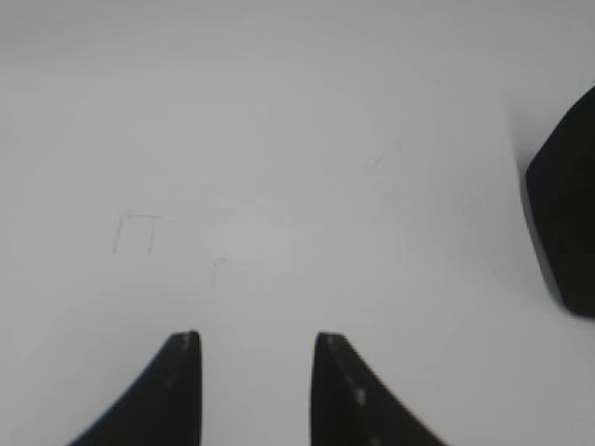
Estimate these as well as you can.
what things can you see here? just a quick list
white surface, two dark gripper fingers, black object
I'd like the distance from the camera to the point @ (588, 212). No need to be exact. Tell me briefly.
The point @ (588, 212) appears at a camera distance of 32 cm.
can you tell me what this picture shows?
a mostly empty white surface with a few faint lines on it, two dark gripper fingers at the bottom and part of a black object at the right edge.
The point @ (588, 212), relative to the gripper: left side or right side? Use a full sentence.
For alignment with the point @ (588, 212), the direction of travel is right.
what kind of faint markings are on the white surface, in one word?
lines
